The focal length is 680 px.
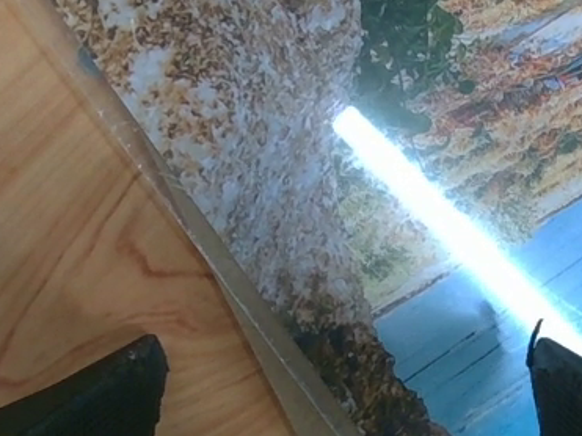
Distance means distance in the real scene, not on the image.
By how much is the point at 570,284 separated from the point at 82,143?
4.62 inches

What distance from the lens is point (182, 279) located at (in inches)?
6.06

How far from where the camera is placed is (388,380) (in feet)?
0.509

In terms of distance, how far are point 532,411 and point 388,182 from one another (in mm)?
67

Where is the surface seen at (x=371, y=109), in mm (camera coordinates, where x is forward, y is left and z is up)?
(153, -18, 24)

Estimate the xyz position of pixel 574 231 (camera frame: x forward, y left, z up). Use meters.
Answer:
(0.159, -0.069, -0.003)

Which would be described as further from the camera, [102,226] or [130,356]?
[102,226]

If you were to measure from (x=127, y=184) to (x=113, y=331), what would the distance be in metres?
0.033

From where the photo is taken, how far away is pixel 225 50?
14.9 centimetres

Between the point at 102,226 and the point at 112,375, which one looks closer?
the point at 112,375

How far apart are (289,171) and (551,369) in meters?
0.069

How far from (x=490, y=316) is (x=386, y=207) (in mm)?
36

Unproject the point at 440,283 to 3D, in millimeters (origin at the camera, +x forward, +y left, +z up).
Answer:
(156, -35, -15)

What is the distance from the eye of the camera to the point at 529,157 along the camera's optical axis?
0.158m

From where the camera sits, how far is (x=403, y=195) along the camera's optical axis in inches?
6.09

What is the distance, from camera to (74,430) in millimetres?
103

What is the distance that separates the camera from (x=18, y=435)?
0.294ft

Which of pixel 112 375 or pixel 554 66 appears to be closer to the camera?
pixel 112 375

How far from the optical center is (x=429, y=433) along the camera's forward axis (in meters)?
0.156

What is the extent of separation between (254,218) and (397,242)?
3.3cm

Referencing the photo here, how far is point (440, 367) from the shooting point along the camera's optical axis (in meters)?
0.156
